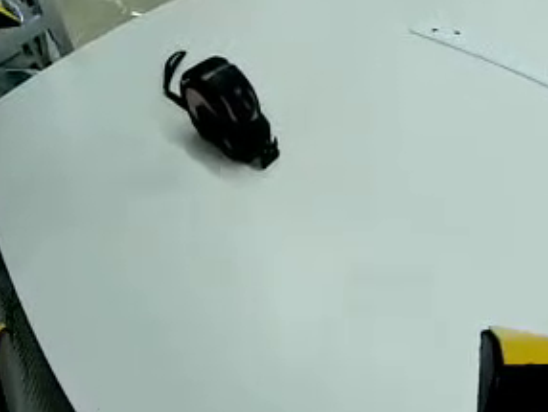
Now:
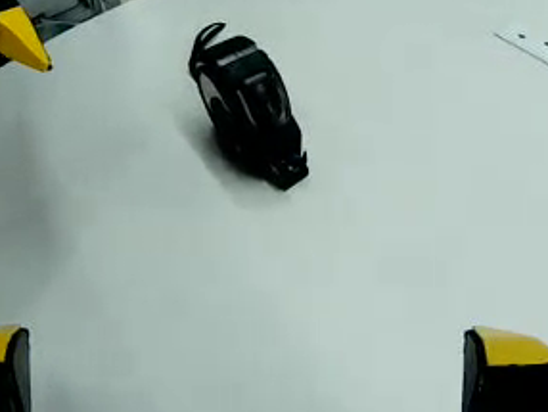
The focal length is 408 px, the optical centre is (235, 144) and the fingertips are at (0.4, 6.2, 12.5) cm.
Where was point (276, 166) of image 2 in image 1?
[256, 152]
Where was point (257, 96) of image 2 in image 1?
[236, 98]
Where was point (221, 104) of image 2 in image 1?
[207, 109]
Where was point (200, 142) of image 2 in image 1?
[187, 143]
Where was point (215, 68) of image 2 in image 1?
[200, 82]
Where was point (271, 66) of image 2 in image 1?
[242, 75]
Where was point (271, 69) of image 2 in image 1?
[242, 78]
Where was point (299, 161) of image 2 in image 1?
[271, 146]
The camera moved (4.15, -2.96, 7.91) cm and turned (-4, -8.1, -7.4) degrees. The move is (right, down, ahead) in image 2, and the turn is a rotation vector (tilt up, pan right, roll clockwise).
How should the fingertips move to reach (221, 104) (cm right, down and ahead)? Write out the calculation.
Same point in image 1: (207, 109)
Lens distortion: small
Corrected for the turn = (207, 109) rotated by (4, 8.1, 7.4) degrees = (271, 80)
Disparity in x = 271 - 221 = 50 px
Pixels from centre = 271 - 235 = 36 px
Depth = (focal length * move right - pixels from centre * move ahead) / disparity = (408 * 4.15 - 36 * 7.91) / 50 = (1693.2 - 284.76) / 50 = 1408.44 / 50 = 28.2 cm
Right of the camera = (x - centre x) * depth / focal length = (221 - 235) * 28.2 / 408 = -1.0 cm
Down from the camera = (y - centre y) * depth / focal length = (104 - 144) * 28.2 / 408 = -2.8 cm
Offset = (right, down, depth) - fingertips = (-1.0, -2.8, 28.2) - (0.4, 6.2, 12.5) = (-1.4, -9.0, 15.7) cm
Between the fingers? no
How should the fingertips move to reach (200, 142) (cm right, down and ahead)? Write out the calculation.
Same point in image 1: (187, 143)
Lens distortion: small
Corrected for the turn = (187, 143) rotated by (4, 8.1, 7.4) degrees = (247, 112)
Disparity in x = 247 - 200 = 47 px
Pixels from centre = 247 - 235 = 12 px
Depth = (focal length * move right - pixels from centre * move ahead) / disparity = (408 * 4.15 - 12 * 7.91) / 47 = (1693.2 - 94.92) / 47 = 1598.28 / 47 = 34.0 cm
Right of the camera = (x - centre x) * depth / focal length = (200 - 235) * 34.0 / 408 = -2.9 cm
Down from the camera = (y - centre y) * depth / focal length = (142 - 144) * 34.0 / 408 = -0.2 cm
Offset = (right, down, depth) - fingertips = (-2.9, -0.2, 34.0) - (0.4, 6.2, 12.5) = (-3.3, -6.4, 21.5) cm
Between the fingers? no
